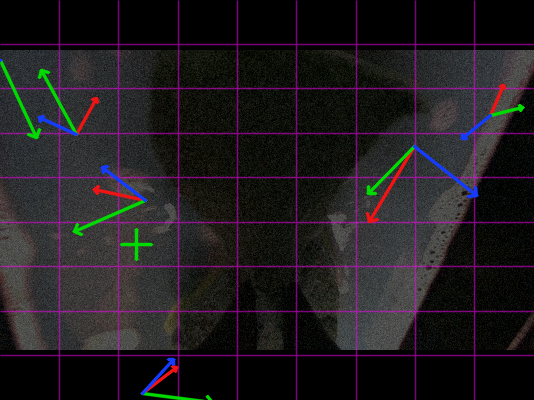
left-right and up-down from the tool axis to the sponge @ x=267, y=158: right: 0 centimeters and up: 5 centimeters
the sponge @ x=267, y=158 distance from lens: 8 centimeters
